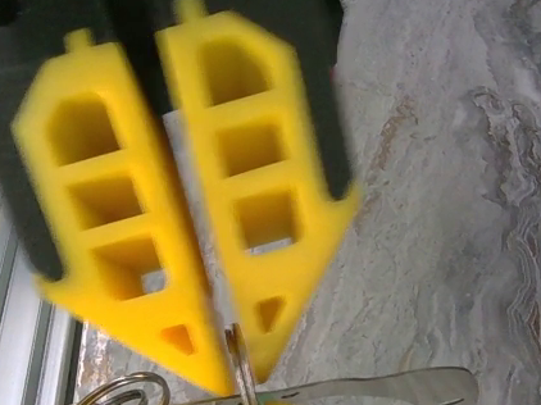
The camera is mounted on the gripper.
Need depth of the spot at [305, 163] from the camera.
8 cm

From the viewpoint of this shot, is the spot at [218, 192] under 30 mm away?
no

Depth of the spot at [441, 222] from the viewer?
32 cm

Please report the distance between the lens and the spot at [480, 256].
31 cm

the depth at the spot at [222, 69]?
9 cm

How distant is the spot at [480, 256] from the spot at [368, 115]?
13 cm

